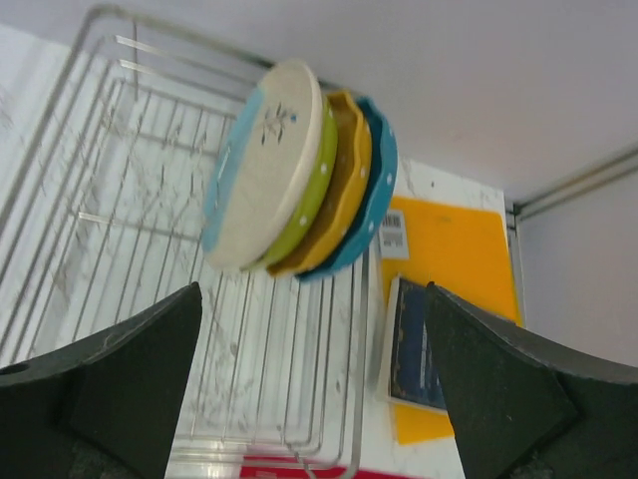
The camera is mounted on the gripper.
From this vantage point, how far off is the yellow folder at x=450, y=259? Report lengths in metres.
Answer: 0.563 metres
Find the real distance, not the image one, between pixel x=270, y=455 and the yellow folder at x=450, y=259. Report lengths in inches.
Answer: 13.7 inches
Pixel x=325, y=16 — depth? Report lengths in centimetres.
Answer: 39.5 centimetres
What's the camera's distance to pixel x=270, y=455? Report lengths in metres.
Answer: 0.400 metres
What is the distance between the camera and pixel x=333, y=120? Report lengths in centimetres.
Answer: 33.0 centimetres
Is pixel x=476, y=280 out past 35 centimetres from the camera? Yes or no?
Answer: Yes
